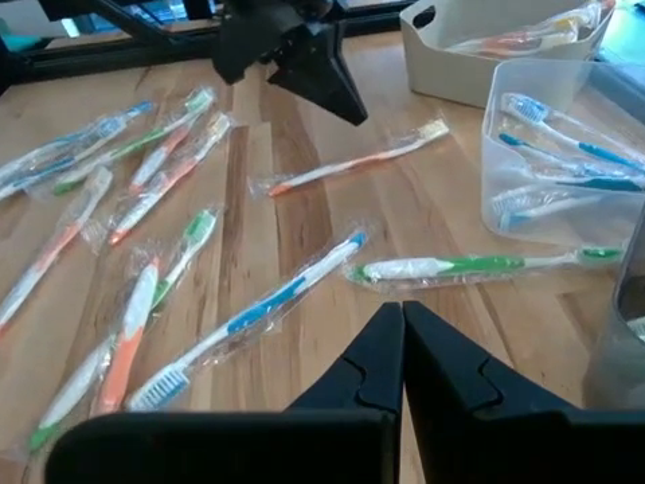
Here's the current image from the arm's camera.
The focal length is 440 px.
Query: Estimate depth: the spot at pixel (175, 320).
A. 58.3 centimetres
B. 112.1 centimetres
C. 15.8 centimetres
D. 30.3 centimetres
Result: D.
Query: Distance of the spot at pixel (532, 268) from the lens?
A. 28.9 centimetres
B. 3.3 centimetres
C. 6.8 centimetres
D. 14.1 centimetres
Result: A.
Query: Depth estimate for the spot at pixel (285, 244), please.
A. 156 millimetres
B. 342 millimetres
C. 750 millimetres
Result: B.
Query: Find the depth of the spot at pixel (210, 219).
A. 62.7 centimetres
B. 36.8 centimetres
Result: B.
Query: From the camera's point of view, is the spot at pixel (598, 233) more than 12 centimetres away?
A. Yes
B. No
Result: A.
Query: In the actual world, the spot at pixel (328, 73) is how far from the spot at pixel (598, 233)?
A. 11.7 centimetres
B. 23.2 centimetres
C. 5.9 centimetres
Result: B.
